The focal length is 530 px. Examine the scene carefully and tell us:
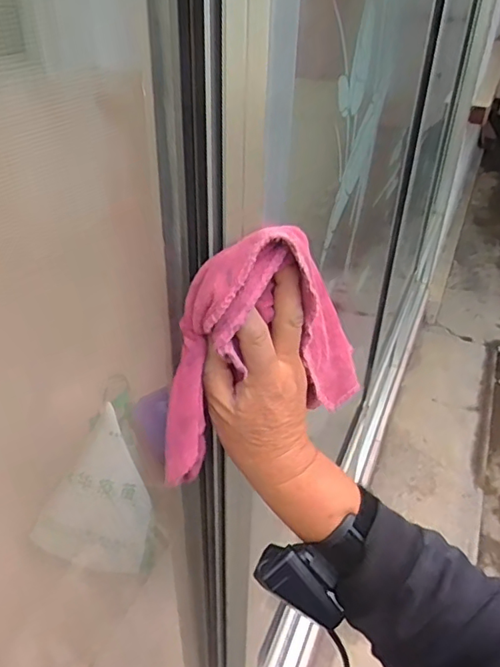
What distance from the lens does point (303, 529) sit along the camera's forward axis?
393 millimetres

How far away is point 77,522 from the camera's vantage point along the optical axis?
60.98 inches

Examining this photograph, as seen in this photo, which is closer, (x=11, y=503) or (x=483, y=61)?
(x=11, y=503)

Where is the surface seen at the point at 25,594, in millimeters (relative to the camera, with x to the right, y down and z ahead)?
(-762, 886, 1811)

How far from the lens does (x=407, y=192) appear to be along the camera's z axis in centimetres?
106.9

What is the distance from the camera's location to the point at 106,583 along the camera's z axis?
153.3cm

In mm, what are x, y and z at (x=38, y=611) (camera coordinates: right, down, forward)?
(-714, 939, 1799)

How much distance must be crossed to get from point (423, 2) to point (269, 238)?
794mm

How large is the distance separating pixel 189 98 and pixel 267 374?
176 millimetres

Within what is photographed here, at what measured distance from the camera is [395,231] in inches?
43.79

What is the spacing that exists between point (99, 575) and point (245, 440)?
139.8 centimetres

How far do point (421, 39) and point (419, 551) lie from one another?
0.836 m

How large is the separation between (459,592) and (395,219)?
0.841 m

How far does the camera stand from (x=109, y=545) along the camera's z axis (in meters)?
1.515

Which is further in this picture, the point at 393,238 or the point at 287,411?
the point at 393,238

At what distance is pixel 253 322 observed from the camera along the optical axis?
13.63 inches

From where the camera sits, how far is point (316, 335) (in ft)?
1.281

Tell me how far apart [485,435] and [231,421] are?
2.654 m

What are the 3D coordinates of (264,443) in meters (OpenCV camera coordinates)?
(0.010, 0.077, 0.370)

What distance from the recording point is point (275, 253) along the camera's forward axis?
13.03 inches

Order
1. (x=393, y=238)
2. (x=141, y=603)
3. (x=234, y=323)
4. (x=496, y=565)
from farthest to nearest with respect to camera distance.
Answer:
(x=496, y=565) > (x=141, y=603) > (x=393, y=238) > (x=234, y=323)

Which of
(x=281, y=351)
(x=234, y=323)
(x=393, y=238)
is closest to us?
(x=234, y=323)

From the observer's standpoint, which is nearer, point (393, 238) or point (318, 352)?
point (318, 352)
